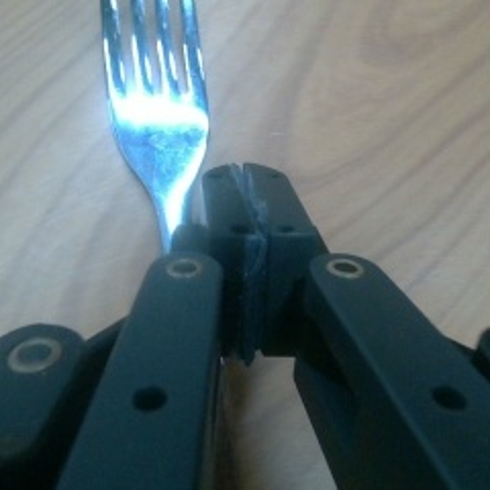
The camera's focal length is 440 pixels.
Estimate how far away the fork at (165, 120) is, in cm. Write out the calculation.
Real size ≈ 2.4 cm
Edge pixels: (111, 124), (207, 117)
Size in the image = √((207 − 111)² + (124 − 117)²) = 96 px
Depth = focal length × real size / size in the image = 440 × 2.4 / 96 = 11.0 cm
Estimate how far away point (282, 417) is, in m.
0.109
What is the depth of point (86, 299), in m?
0.104
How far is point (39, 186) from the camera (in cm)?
10.5
